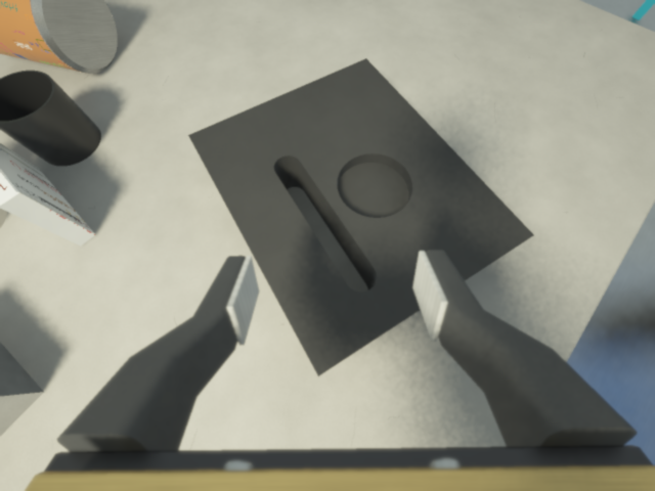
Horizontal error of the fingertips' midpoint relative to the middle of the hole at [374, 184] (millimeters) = 81
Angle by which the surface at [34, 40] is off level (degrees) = 79
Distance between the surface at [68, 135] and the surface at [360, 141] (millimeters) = 221
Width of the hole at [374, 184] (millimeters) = 49
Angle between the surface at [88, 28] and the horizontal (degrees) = 90
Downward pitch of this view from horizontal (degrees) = 68
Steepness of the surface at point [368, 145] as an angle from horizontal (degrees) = 0
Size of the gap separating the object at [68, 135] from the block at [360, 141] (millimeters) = 98
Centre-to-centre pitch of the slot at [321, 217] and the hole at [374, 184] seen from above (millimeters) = 42
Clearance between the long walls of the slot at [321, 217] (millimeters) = 18
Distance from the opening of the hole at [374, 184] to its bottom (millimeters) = 9
